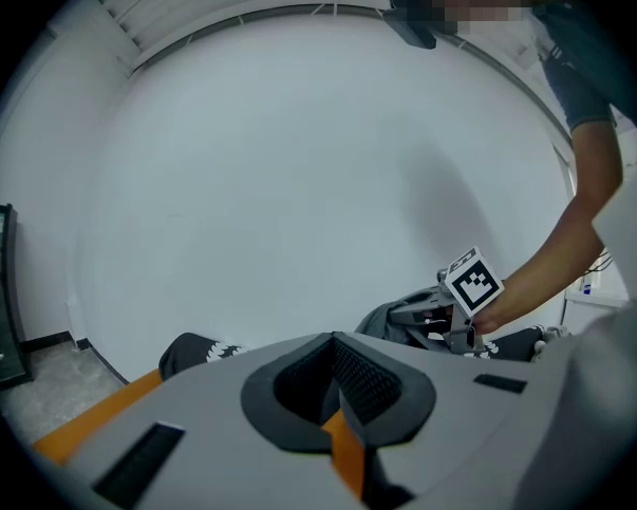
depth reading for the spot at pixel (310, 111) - 42.8 cm
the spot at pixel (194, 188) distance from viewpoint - 43.9 cm
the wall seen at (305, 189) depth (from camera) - 42.6 cm
